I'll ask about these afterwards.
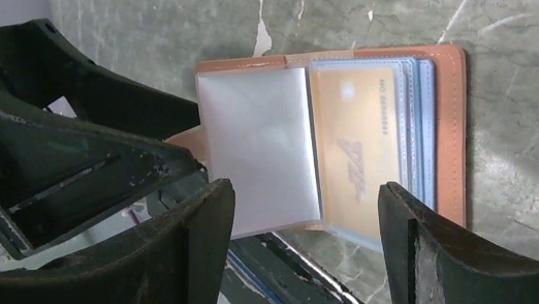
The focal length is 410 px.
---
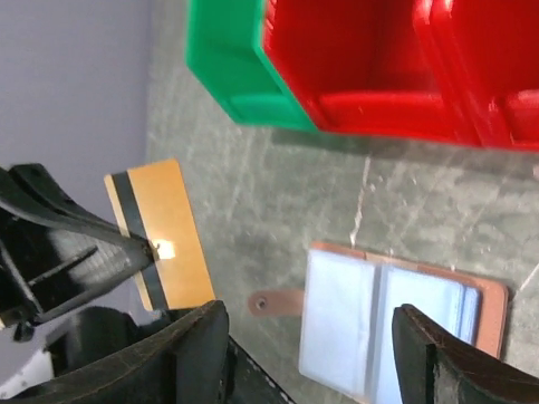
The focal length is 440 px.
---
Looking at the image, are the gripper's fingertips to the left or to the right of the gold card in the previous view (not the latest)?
left

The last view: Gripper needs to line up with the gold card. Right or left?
left

